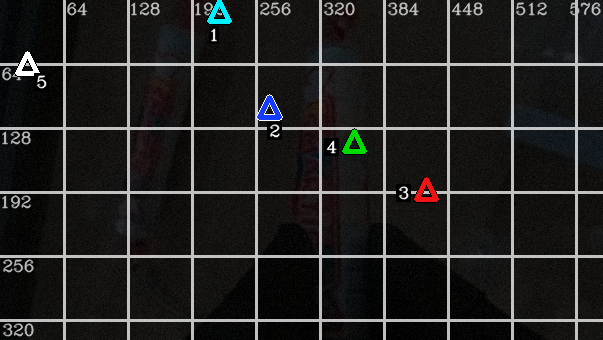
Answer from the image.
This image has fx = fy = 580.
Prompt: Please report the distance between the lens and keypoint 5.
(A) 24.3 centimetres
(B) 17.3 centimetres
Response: B

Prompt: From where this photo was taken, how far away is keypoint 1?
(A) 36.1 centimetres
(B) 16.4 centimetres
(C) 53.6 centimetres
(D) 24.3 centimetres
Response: B

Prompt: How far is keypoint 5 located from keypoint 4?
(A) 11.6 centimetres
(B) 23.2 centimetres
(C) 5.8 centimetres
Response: A

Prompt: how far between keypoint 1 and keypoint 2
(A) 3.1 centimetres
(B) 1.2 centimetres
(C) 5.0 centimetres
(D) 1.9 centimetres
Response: A

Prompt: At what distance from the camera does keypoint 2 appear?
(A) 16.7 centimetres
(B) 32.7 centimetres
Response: A

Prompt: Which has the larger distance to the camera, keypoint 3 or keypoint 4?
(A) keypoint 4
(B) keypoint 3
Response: B

